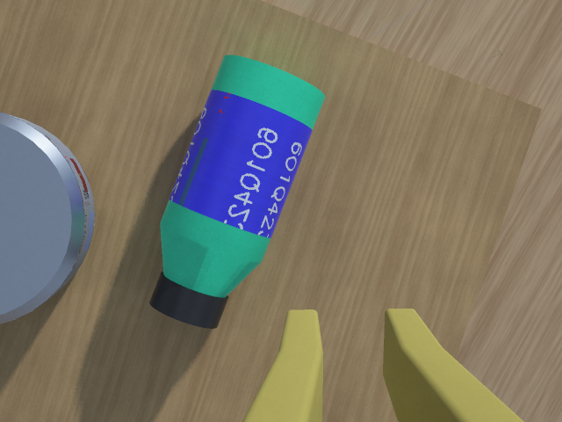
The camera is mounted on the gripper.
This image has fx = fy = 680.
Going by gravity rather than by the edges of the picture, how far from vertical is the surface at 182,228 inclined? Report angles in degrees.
53
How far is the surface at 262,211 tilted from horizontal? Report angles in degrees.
38
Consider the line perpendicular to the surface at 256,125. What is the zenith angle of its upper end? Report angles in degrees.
2
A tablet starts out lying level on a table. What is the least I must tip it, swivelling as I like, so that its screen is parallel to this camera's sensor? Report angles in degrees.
7
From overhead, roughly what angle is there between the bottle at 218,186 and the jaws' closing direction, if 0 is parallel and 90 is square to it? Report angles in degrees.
68
